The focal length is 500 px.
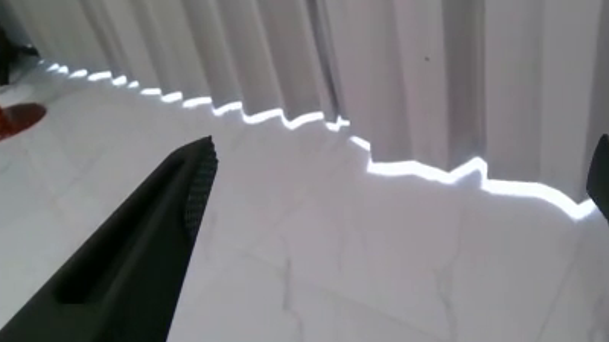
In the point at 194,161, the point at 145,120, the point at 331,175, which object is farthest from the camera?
the point at 145,120

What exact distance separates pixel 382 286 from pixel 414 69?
0.585 meters

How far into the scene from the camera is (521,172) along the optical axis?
1.304 metres

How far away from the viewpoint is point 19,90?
2.650m

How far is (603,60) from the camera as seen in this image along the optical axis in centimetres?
101.3

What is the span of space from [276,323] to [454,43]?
0.812m

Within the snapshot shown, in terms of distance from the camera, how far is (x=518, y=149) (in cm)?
127.7

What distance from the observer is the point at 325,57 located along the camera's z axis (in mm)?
1626

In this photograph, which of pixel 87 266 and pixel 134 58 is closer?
pixel 87 266

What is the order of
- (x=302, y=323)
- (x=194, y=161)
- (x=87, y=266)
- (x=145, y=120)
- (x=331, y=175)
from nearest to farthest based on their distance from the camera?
(x=87, y=266) < (x=194, y=161) < (x=302, y=323) < (x=331, y=175) < (x=145, y=120)

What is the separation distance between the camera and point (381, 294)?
1162mm

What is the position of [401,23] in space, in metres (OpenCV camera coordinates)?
(0.254, -0.386, 1.266)

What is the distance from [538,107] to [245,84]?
1065mm

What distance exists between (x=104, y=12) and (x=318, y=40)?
1.115 metres

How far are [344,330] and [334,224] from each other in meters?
0.339

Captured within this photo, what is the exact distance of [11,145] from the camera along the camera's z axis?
2.194 m

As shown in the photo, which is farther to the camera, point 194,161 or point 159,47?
point 159,47

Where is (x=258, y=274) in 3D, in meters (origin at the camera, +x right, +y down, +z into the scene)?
(-0.114, 0.265, 1.298)

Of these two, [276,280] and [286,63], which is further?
[286,63]

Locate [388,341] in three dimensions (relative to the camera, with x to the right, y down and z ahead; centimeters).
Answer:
(18.6, 37.0, 106.5)

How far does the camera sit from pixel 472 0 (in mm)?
1152

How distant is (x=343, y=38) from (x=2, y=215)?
4.242 feet

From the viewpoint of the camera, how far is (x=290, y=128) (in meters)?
1.790
